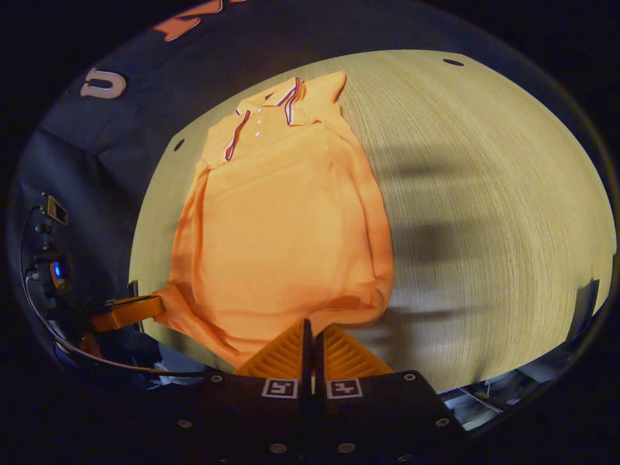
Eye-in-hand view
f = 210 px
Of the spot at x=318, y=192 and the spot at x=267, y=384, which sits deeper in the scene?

For the spot at x=318, y=192 versus the spot at x=267, y=384, the deeper object is the spot at x=318, y=192.

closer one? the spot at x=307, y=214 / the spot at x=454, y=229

Of the spot at x=454, y=229 and the spot at x=307, y=214, the one nearer the lens is the spot at x=454, y=229.

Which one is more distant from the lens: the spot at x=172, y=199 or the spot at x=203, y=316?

From the camera's viewpoint, the farther of the spot at x=172, y=199 and the spot at x=203, y=316 is the spot at x=172, y=199.

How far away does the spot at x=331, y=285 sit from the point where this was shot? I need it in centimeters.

Measured from the camera, the spot at x=331, y=285 is 18.1 cm away.

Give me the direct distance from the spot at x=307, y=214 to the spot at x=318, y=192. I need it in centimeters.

The spot at x=307, y=214 and the spot at x=318, y=192 are 2.9 cm apart.

